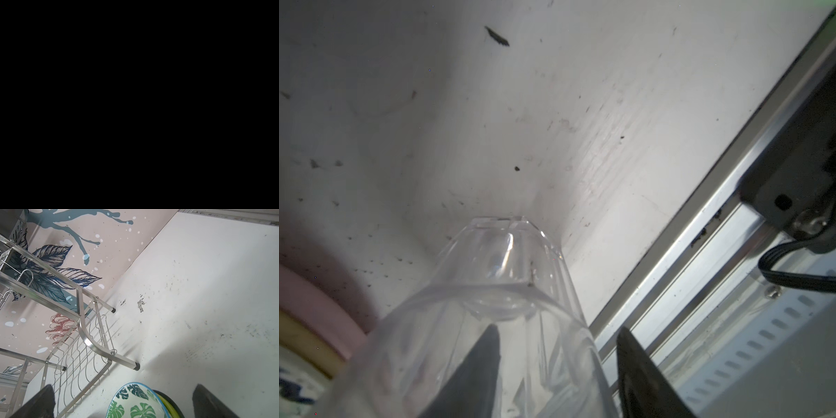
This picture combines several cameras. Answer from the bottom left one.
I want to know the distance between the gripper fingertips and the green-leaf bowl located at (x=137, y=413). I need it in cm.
16.0 centimetres
